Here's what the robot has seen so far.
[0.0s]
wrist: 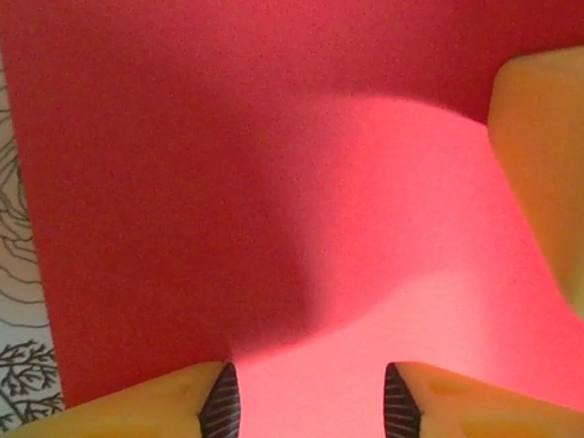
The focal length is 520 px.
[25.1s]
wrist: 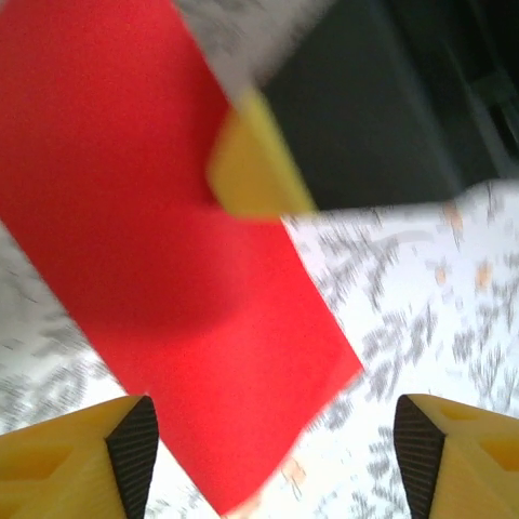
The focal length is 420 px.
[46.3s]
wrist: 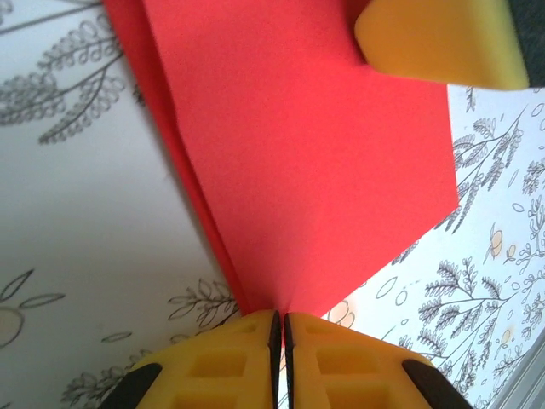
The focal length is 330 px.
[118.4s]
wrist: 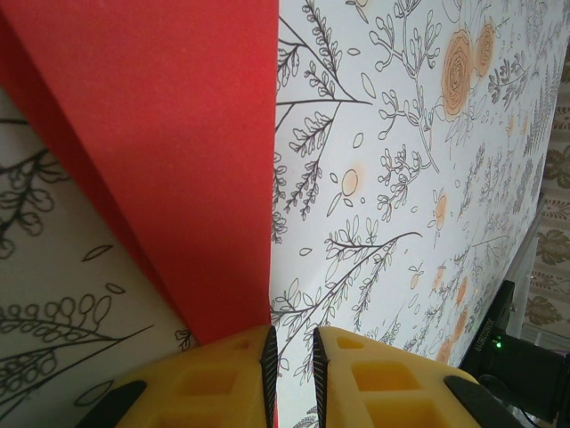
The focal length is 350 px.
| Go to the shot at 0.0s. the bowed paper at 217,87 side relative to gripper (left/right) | left |
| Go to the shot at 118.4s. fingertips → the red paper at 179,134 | 6.2 cm |
